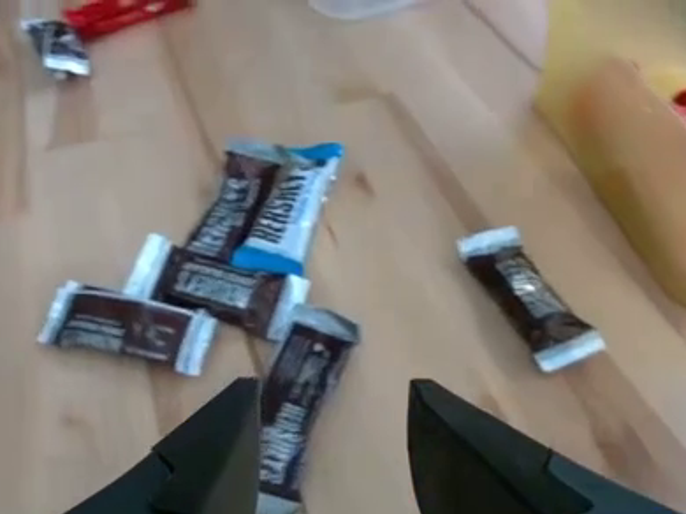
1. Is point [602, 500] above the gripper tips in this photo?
No.
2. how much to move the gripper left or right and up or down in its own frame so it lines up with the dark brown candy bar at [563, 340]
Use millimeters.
Move 98 mm right and 35 mm down.
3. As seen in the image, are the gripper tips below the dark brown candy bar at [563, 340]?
Yes.
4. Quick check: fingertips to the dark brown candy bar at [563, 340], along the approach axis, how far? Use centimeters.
Around 11.5 cm forward.
